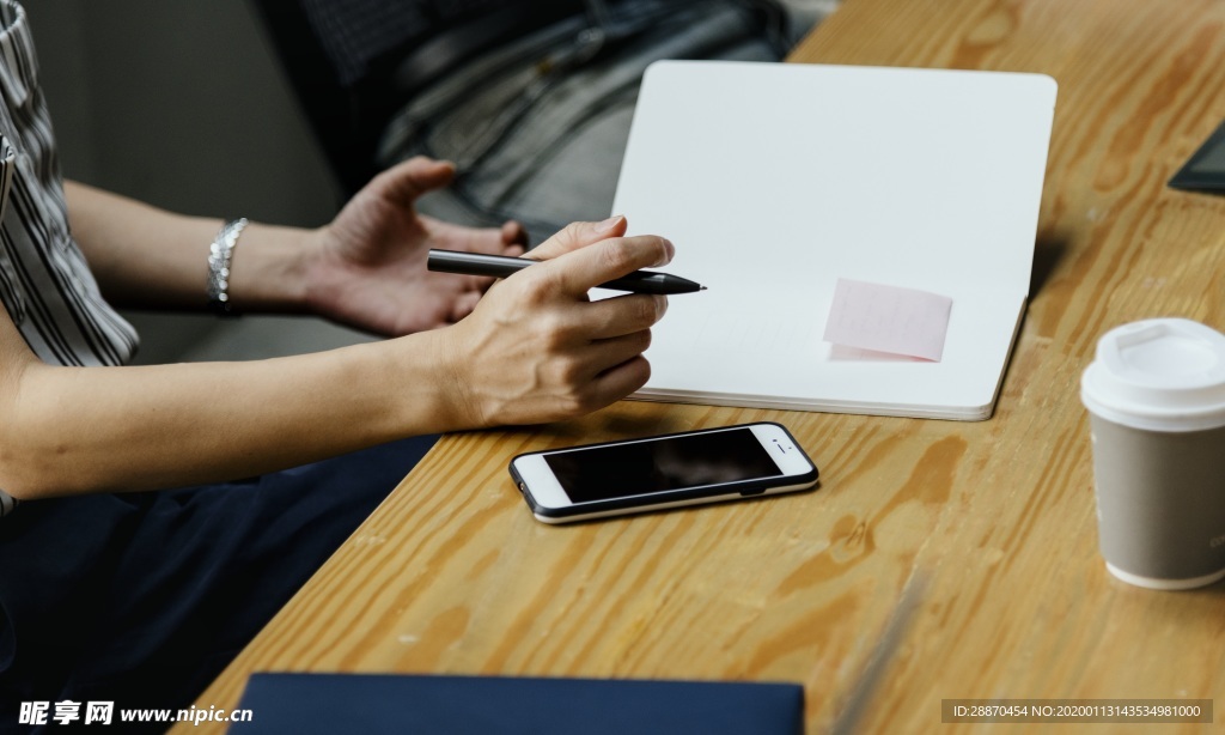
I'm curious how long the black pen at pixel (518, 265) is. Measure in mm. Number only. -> 133
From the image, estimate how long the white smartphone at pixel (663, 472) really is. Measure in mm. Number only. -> 129
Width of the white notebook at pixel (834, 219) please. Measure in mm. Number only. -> 205
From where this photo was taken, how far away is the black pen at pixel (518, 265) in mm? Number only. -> 918
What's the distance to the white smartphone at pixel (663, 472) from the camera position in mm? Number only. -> 854
